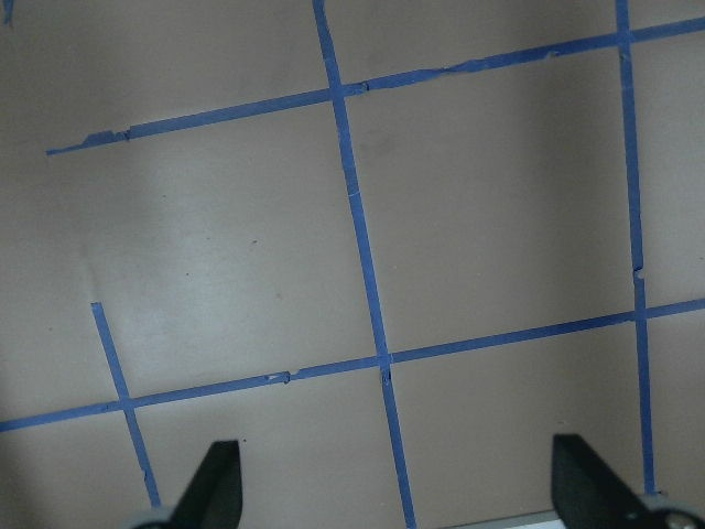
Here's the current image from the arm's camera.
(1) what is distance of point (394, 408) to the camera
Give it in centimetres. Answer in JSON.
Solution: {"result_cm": 48.5}
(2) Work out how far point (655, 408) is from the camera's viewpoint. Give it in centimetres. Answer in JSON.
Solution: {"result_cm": 48.9}
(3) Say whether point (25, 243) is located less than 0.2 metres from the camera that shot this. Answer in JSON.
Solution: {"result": false}
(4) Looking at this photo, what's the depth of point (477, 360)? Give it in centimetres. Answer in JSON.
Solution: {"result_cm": 47.5}
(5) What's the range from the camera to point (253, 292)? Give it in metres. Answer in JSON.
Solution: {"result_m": 0.458}
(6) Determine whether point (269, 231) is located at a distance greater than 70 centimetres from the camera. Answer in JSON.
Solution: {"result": false}
